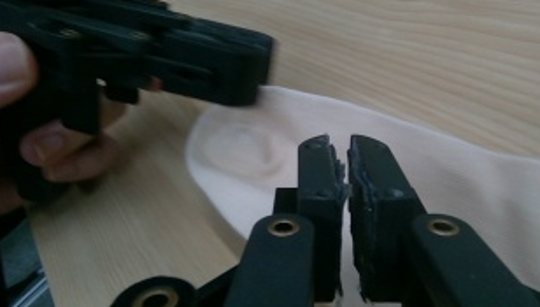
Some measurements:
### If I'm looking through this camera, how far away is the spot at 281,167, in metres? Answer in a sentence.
The spot at 281,167 is at a depth of 0.182 metres.

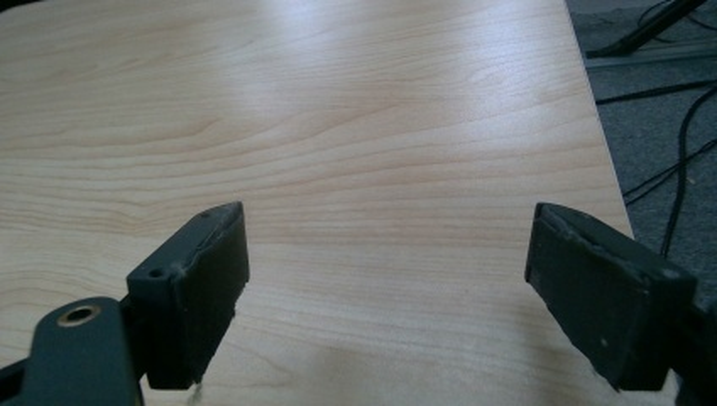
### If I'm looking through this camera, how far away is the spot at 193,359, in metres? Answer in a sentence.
The spot at 193,359 is at a depth of 0.069 metres.

